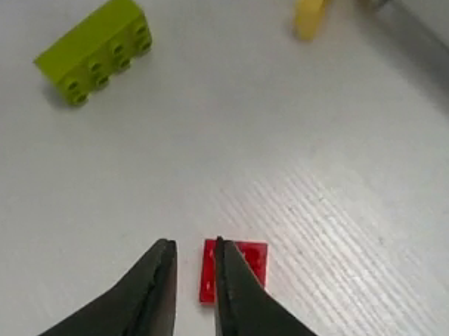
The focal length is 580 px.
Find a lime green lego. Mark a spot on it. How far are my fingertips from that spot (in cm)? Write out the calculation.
Where the fingertips would meet: at (194, 254), depth ≈ 14.9 cm
Lime green lego: at (98, 49), depth ≈ 31.2 cm
Forward = object depth − fingertip depth = 31.2 − 14.9 = 16.3 cm
Right of the fingertips ≈ -5.9 cm
Down from the fingertips ≈ -9.3 cm
Straight-line distance = √(forward² + right² + down²) = √(16.3² + (-5.9)² + (-9.3)²) = 19.7 cm
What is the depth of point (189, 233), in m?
0.310
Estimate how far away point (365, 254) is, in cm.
30.1
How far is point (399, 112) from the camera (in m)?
0.322
